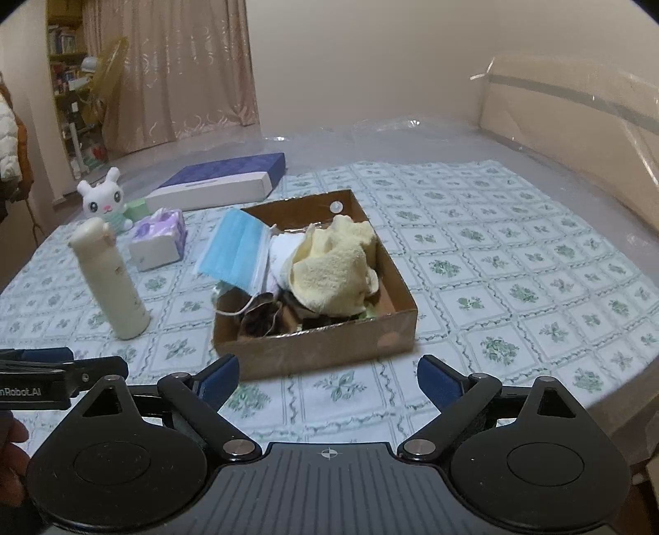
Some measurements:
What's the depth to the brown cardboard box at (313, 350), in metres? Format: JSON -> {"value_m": 0.31}
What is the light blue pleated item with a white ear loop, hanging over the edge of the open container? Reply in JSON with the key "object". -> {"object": "face mask"}
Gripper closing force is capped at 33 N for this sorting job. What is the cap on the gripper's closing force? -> 33 N
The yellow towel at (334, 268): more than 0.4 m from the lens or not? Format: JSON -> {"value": false}
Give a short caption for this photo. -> Robot gripper facing a cluttered box on a bed
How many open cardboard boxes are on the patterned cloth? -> One
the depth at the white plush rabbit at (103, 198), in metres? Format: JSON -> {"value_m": 0.61}
